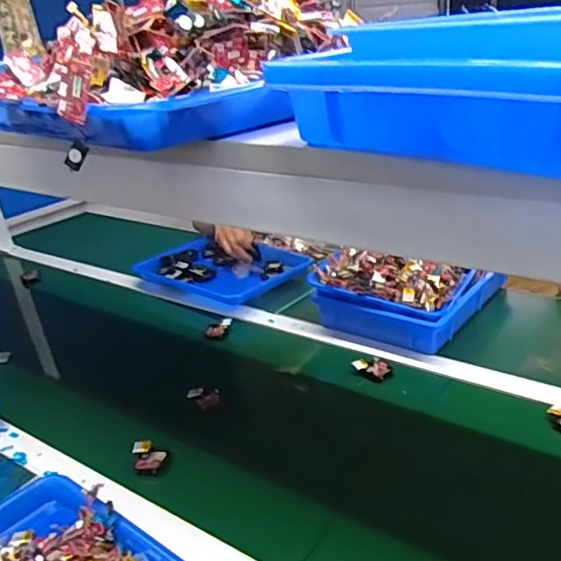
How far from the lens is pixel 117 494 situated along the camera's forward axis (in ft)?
2.06

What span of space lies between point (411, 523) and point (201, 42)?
2.147 feet

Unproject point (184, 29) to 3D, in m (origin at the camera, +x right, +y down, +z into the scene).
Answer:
(-0.055, -0.151, 0.371)

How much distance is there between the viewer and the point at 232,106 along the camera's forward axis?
0.36 meters

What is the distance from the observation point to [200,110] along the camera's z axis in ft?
1.13

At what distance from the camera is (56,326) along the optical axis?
58.10 inches

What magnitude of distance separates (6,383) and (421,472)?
1184mm

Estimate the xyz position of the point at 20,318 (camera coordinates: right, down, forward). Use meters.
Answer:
(-0.652, 0.107, 1.518)

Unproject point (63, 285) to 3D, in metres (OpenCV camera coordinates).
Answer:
(-0.488, 0.019, 1.365)

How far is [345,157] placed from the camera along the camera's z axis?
30.6 centimetres

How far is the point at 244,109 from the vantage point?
0.36 metres

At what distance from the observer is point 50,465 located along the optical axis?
2.437ft

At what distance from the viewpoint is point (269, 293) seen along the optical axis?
1.09 meters

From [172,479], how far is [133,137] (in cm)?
49.5

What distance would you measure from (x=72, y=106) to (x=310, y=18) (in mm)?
197

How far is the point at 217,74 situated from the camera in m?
0.37
